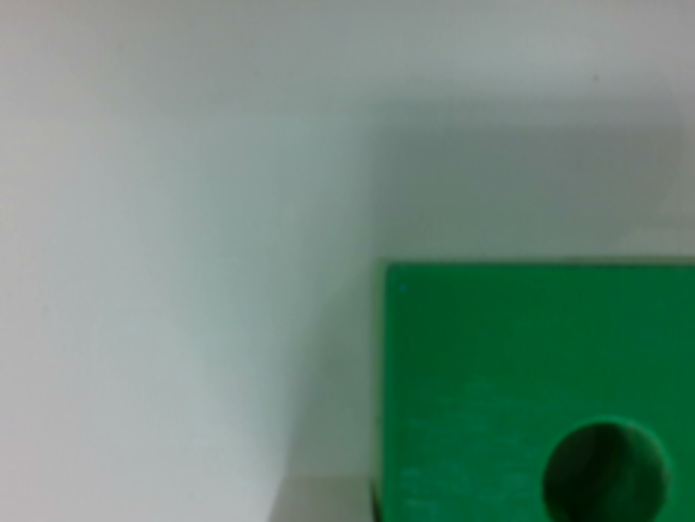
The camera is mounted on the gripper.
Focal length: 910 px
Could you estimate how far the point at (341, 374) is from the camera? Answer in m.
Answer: That's 0.153 m.
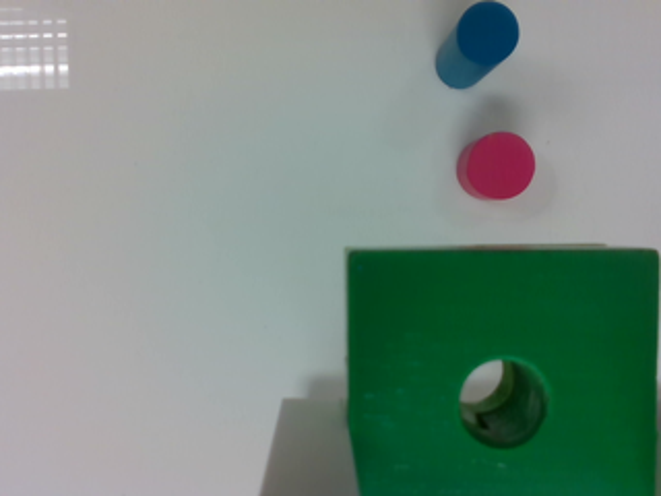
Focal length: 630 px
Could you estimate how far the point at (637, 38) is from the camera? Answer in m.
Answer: That's 0.348 m.
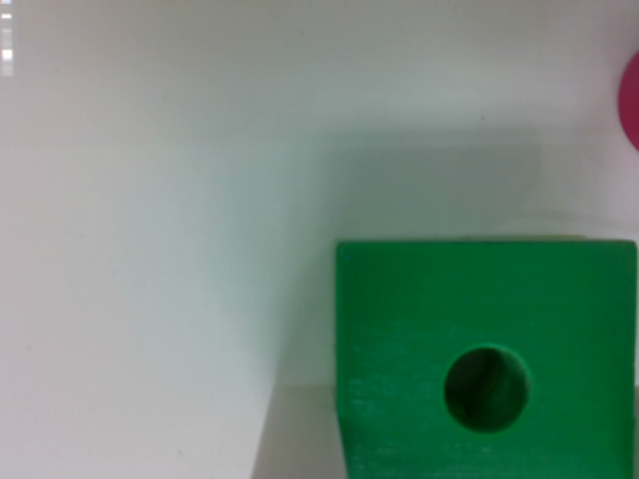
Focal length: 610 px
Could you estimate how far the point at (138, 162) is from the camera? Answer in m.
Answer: That's 0.149 m.
